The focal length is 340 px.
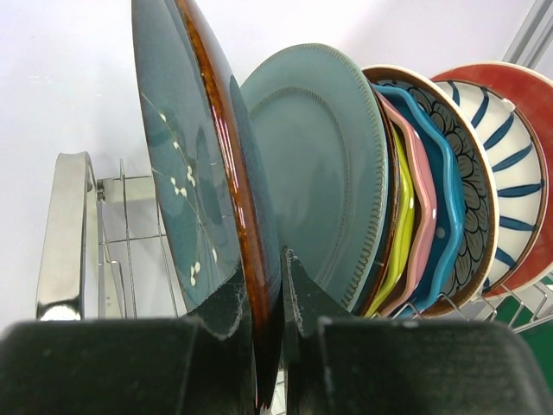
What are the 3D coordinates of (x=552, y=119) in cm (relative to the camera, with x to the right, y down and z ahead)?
(20.6, -6.6, 24.8)

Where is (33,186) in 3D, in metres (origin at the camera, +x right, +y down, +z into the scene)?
(-0.227, -0.021, 0.315)

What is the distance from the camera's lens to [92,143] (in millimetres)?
312

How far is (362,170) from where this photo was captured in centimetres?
16.7

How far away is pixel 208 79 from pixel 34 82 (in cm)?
25.5

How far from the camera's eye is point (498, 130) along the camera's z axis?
10.17 inches

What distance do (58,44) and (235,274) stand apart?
0.262 metres

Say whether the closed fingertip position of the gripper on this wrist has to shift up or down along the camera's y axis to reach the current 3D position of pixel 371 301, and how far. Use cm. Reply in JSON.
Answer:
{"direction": "down", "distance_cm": 2.7}

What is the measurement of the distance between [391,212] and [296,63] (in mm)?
125

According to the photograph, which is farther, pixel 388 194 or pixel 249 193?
pixel 388 194

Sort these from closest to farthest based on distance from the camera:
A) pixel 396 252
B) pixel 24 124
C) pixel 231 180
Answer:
pixel 231 180 < pixel 396 252 < pixel 24 124

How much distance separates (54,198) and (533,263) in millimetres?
342

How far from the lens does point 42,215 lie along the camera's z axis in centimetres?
33.7

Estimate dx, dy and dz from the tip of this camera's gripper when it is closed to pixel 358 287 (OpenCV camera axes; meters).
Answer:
(0.040, 0.016, 0.007)

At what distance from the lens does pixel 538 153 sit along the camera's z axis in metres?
0.227

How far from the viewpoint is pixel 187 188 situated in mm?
181

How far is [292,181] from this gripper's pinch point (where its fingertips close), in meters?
0.096

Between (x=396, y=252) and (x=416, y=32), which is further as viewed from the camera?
(x=416, y=32)

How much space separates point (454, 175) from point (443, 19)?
0.890 ft

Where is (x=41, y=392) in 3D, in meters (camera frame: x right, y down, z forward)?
(-0.021, 0.016, 0.030)

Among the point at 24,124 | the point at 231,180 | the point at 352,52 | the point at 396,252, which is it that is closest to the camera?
the point at 231,180

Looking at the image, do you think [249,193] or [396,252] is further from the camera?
[396,252]

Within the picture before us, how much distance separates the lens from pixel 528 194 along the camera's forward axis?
23.5 cm

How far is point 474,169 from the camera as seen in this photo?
200mm

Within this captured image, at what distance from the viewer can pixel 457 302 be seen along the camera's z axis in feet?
0.763

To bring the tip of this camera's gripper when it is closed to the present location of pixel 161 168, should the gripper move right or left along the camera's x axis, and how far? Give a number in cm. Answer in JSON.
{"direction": "left", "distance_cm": 7.0}

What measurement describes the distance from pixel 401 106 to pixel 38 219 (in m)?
0.350
